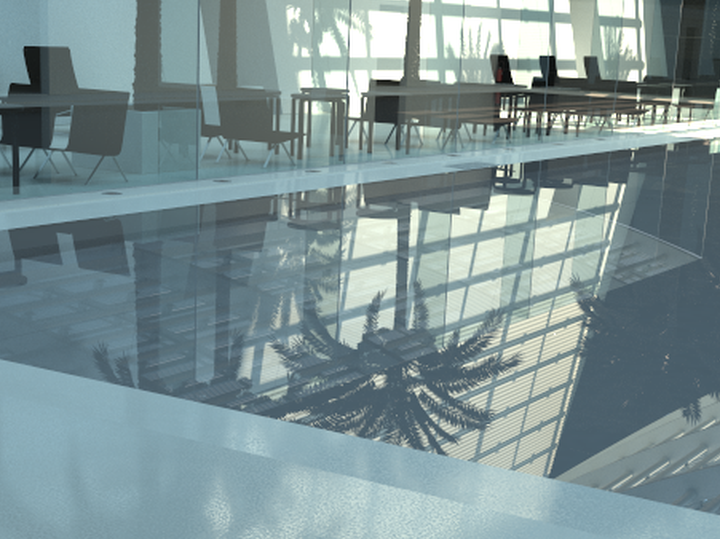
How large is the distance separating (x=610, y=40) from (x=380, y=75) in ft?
24.1

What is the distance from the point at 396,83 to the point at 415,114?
649 millimetres

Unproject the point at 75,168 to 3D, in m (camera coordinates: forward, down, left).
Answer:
(13.00, -0.91, 2.62)

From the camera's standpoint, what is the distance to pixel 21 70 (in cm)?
1230

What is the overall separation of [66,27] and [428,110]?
6821mm

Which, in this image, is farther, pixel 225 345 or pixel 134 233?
pixel 134 233

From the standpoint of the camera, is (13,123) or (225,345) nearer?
(225,345)

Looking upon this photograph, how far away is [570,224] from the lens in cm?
1278

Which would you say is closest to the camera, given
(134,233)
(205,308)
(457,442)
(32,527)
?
(32,527)

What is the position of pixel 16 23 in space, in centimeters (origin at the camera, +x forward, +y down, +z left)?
(1220, -208, 293)

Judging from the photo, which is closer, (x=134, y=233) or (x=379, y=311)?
(x=379, y=311)

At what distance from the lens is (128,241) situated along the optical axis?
10627 millimetres

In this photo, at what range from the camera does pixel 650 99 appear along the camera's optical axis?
1003 inches

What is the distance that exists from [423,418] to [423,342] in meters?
1.56

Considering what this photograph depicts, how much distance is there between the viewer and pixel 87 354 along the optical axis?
274 inches

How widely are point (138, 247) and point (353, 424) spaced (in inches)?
189

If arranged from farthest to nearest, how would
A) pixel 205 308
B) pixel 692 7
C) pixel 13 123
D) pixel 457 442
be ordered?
pixel 692 7 → pixel 13 123 → pixel 205 308 → pixel 457 442

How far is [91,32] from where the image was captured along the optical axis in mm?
12993

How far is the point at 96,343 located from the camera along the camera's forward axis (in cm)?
720

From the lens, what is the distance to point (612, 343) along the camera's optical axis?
7758 mm

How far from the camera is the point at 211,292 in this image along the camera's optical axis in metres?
8.73

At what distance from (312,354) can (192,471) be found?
218cm

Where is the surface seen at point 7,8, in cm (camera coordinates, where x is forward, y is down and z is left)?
(1209, -218, 298)
